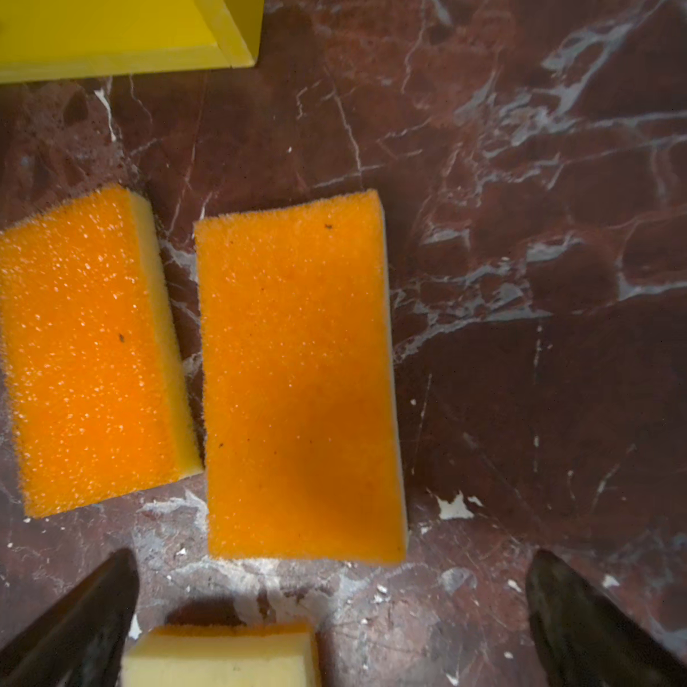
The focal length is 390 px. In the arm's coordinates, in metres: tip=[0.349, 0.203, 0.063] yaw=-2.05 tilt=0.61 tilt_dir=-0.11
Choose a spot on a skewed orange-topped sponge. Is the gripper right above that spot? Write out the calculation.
Skewed orange-topped sponge: pixel (91, 361)
Going straight down, the gripper lands at: (347, 521)
Error right in the picture: about -0.101 m
Error up in the picture: about 0.050 m
Picture right, in the arm's axes = (cos(yaw), sin(yaw)) = (cos(-2.05), sin(-2.05)) = (-0.461, -0.887)
Picture up, in the arm's axes = (-sin(yaw), cos(yaw)) = (0.887, -0.461)
Move = error right * picture right + error up * picture up = -0.101 * (-0.461, -0.887) + 0.050 * (0.887, -0.461) = (0.091, 0.067) m
Goal = tip + move = (0.349, 0.203) + (0.091, 0.067) = (0.440, 0.270) m
Distance to move = sqrt(0.091^2 + 0.067^2) = 0.113 m
Lined up (within 0.02 m)? 0.113 >= 0.02, so no
